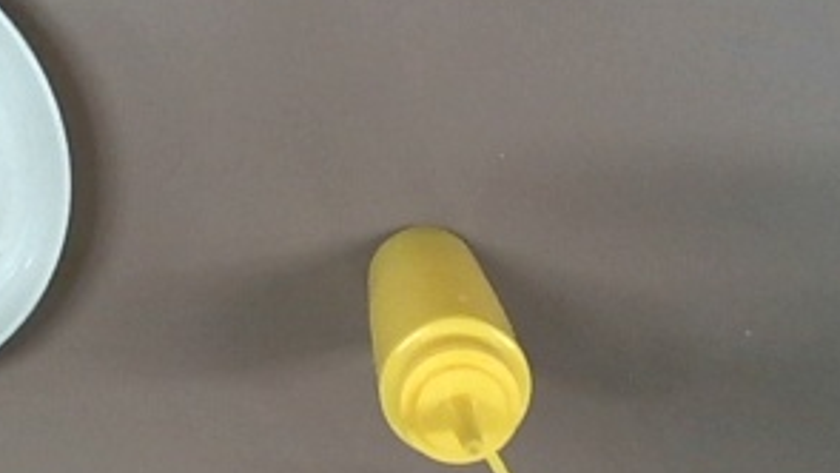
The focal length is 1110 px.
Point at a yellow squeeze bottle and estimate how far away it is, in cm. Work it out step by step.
Pixel: (445, 346)
Edge pixels: (400, 436), (528, 397)
Size in the image = √((528 − 400)² + (436 − 397)²) = 134 px
Actual size ≈ 4.1 cm
Distance = focal length × actual size ÷ size in the image = 1110 × 4.1 ÷ 134 = 34.0 cm
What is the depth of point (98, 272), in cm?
48.2
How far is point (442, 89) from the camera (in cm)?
46.0
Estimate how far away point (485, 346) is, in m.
0.33
